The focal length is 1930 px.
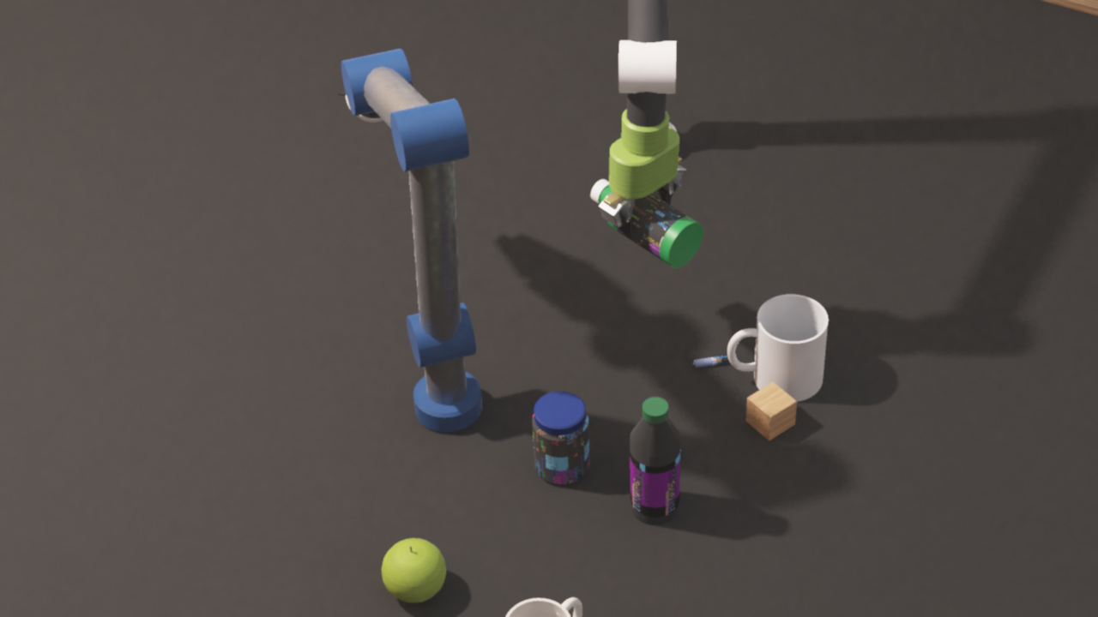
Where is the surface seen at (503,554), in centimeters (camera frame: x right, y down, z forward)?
(-5.5, 29.2, 229.8)

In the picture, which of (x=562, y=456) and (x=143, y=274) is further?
(x=143, y=274)

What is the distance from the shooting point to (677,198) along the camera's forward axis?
2754 millimetres

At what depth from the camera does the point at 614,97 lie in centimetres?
292.8

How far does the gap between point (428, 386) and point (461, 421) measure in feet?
0.199

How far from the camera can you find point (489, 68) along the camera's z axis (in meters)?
2.991

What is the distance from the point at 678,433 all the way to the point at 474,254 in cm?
54.6

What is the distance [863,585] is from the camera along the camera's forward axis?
224.5 centimetres

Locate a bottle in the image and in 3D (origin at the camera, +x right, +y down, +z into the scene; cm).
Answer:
[654, 465], at (12.3, 18.3, 224.7)

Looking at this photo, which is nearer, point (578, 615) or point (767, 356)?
point (578, 615)

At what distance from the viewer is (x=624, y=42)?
2237 millimetres

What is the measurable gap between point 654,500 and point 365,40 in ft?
3.569

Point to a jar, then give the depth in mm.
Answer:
(561,438), 2311 mm

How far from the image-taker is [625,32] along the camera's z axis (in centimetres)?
304.8

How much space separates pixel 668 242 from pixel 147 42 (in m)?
1.127

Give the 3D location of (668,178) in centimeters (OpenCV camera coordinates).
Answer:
(14.5, -15.8, 234.5)

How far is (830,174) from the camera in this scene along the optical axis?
2.780m

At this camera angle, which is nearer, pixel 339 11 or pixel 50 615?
pixel 50 615

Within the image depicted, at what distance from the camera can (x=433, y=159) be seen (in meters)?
2.081
